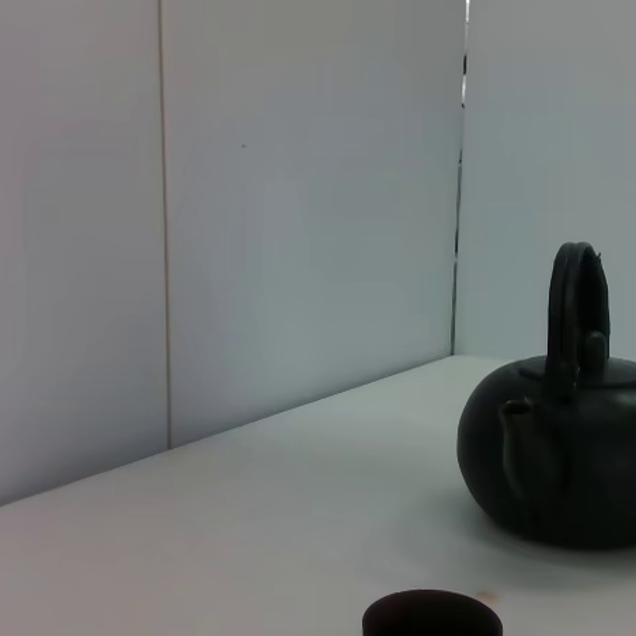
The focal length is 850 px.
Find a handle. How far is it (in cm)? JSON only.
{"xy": [577, 295], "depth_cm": 44.0}
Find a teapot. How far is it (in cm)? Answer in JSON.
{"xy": [584, 448], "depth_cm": 42.0}
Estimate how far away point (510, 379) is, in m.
0.47
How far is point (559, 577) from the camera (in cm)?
41.7
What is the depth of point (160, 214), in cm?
57.1
